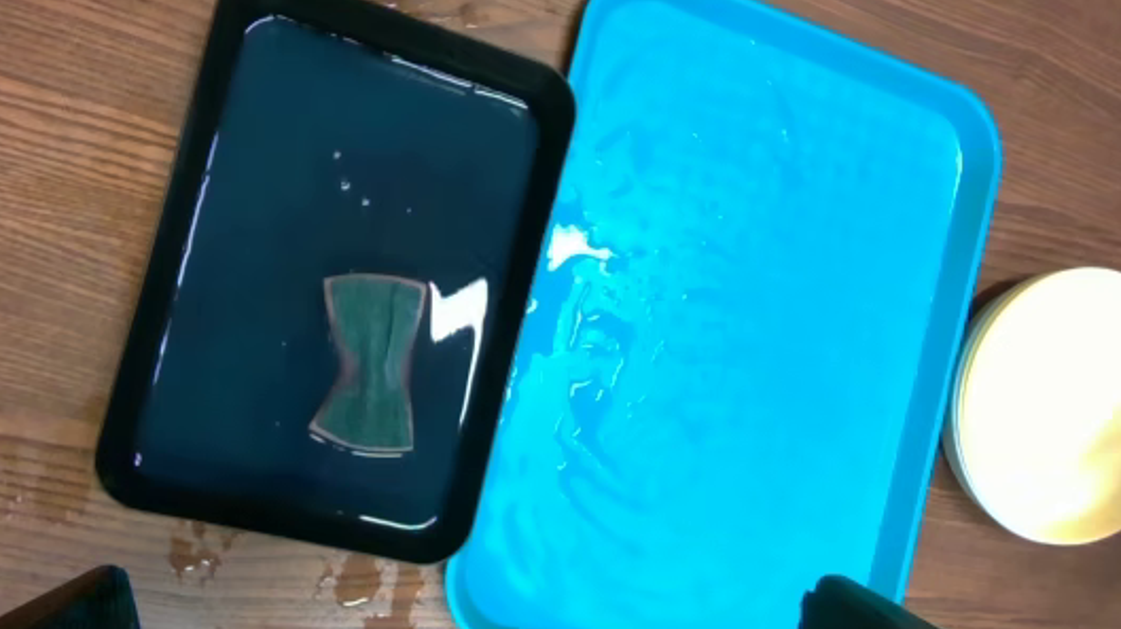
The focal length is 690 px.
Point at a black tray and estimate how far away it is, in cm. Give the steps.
Pixel: (306, 399)
Edge pixels: (158, 227), (519, 323)
Span in the image = √((519 - 158)² + (323 - 227)²) = 374 px
Real span ≈ 19.4 cm
Distance = focal length × real span / span in the image = 690 × 19.4 / 374 = 35.8 cm
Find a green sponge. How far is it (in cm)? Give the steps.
Pixel: (376, 303)
Edge pixels: (359, 451), (377, 276)
Span in the image = √((377 - 359)² + (451 - 276)²) = 176 px
Real span ≈ 9.2 cm
Distance = focal length × real span / span in the image = 690 × 9.2 / 176 = 36.1 cm
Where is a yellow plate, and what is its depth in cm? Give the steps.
Pixel: (1045, 437)
Edge pixels: (1045, 276), (1045, 541)
Span in the image = 541 - 276 = 265 px
Real span ≈ 18.2 cm
Distance = focal length × real span / span in the image = 690 × 18.2 / 265 = 47.4 cm
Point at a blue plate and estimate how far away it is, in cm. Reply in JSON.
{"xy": [757, 274], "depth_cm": 43.1}
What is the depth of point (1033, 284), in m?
0.44
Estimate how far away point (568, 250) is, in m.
0.40
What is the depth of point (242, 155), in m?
0.36
